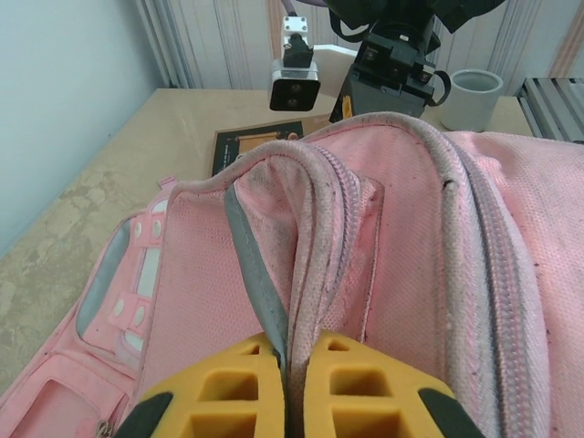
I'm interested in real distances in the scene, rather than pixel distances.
Operator: How far is point [177, 106] away from point [517, 411]? No need to be exact.
Robot: About 736 millimetres apart.
Operator: I want to know how far point [139, 92] is from the camera. No need to be exact.
Robot: Around 794 millimetres.
Operator: Which of point [131, 149] or point [24, 361] is the shorter distance from the camera?
Robot: Point [24, 361] is in front.
Operator: Is point [177, 106] more remote from the camera than point [517, 411]? Write 1 for yes and 0 for no.
Robot: 1
Operator: What's the range from the camera to point [169, 393]? No need to be exact.
Robot: It's about 63 millimetres away.
